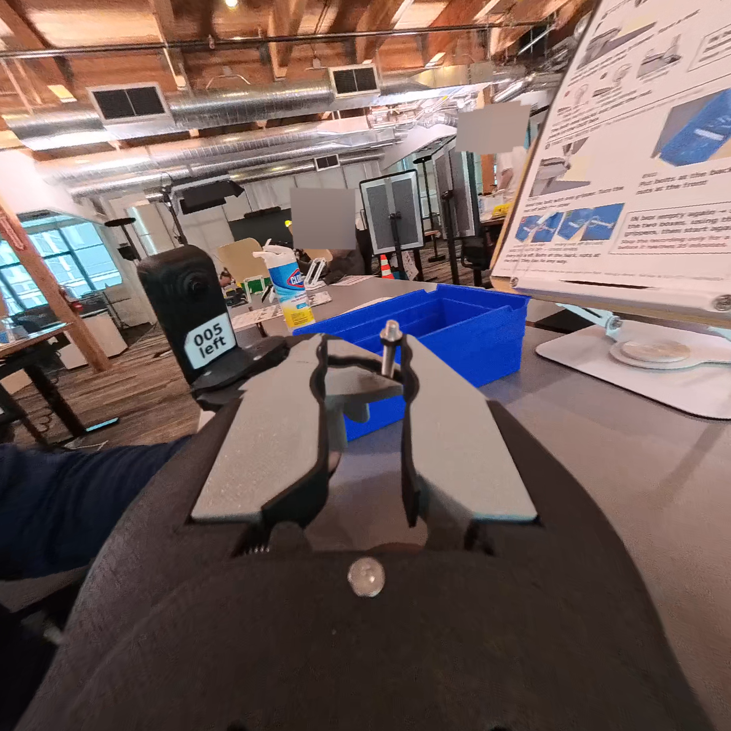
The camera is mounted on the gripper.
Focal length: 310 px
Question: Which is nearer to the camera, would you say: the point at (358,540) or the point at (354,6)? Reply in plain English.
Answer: The point at (358,540) sits closer.

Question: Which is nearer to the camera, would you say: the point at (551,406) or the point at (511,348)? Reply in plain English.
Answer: The point at (551,406) sits closer.

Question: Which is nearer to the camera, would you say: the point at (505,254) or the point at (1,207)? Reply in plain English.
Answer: The point at (505,254) sits closer.

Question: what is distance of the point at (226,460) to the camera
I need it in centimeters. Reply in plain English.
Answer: Maybe 7.4 cm.

